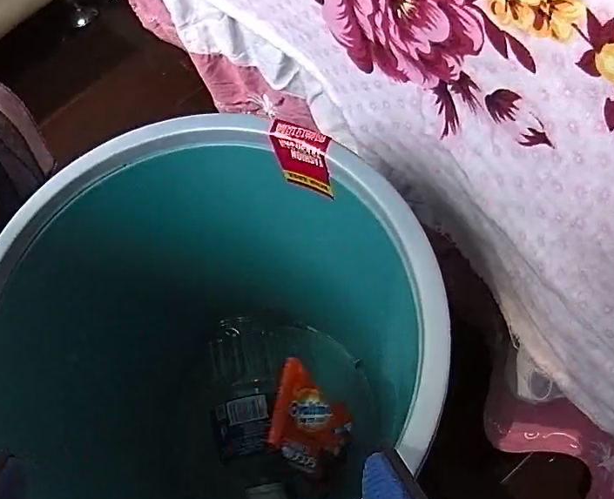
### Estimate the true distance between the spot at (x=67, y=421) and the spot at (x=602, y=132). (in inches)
12.4 inches.

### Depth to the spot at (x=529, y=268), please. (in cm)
26.1 centimeters.

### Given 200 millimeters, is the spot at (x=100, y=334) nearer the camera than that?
Nope.

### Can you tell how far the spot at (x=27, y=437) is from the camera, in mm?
241 millimeters.

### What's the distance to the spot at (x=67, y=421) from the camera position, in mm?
284 millimeters.

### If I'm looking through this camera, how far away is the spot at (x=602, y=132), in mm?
184 millimeters.

